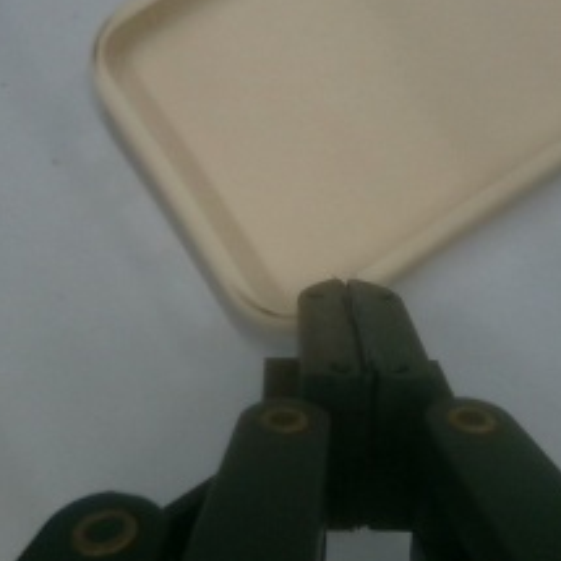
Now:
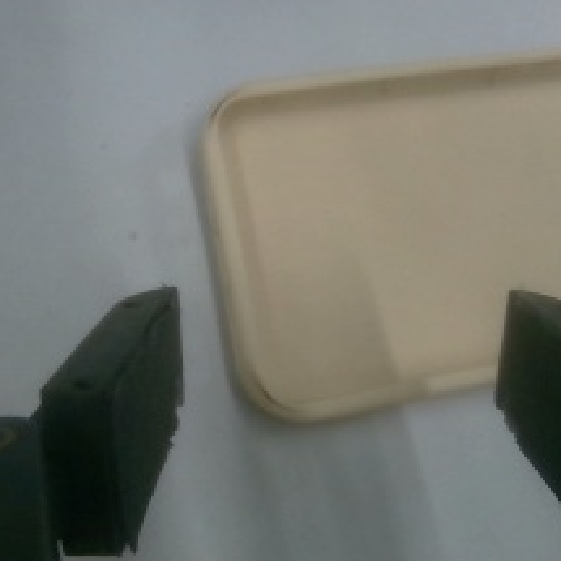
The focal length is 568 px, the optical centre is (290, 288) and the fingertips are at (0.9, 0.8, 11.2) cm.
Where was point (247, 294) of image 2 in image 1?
[207, 224]
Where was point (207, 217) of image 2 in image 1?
[138, 165]
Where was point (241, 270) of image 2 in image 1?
[191, 203]
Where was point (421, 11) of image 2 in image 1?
out of view
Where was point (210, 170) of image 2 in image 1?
[117, 115]
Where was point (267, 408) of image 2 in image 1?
[272, 323]
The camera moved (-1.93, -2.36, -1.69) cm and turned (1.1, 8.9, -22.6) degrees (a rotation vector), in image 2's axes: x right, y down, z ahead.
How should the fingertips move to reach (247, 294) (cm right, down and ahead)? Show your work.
Match in image 1: (207, 224)
Lens distortion: small
Without the rotation = (207, 224) rotated by (-1.1, -8.9, 22.6) degrees = (147, 188)
Parallax in y = 188 - 294 = -106 px
Pixels from centre = 188 - 288 = -100 px
Depth = (focal length * move down - pixels from centre * move ahead) / parallax = (568 * (-2.36) - (-100) * (-1.69)) / (-106) = (-1340.48 - 169) / (-106) = -1509.48 / (-106) = 14.2 cm
Right of the camera = (x - centre x) * depth / focal length = (247 - 290) * 14.2 / 568 = -1.1 cm
Down from the camera = (y - centre y) * depth / focal length = (294 - 288) * 14.2 / 568 = 0.1 cm
From the fingertips = (right, down, depth) - fingertips = (-1.1, 0.1, 14.2) - (0.9, 0.8, 11.2) = (-2.0, -0.7, 3.0) cm
Would closing now pinch that exact spot? no
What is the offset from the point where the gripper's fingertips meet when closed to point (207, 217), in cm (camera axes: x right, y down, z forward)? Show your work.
Match in image 1: (138, 165)
Lens distortion: small
Without the rotation = (138, 165) rotated by (-1.1, -8.9, 22.6) degrees = (103, 102)
Parallax in y = 102 - 217 = -115 px
Pixels from centre = 102 - 288 = -186 px
Depth = (focal length * move down - pixels from centre * move ahead) / parallax = (568 * (-2.36) - (-186) * (-1.69)) / (-115) = (-1340.48 - 314.34) / (-115) = -1654.82 / (-115) = 14.4 cm
Right of the camera = (x - centre x) * depth / focal length = (207 - 290) * 14.4 / 568 = -2.1 cm
Down from the camera = (y - centre y) * depth / focal length = (217 - 288) * 14.4 / 568 = -1.8 cm
From the fingertips = (right, down, depth) - fingertips = (-2.1, -1.8, 14.4) - (0.9, 0.8, 11.2) = (-3.0, -2.6, 3.2) cm
Would closing now pinch that exact spot? no
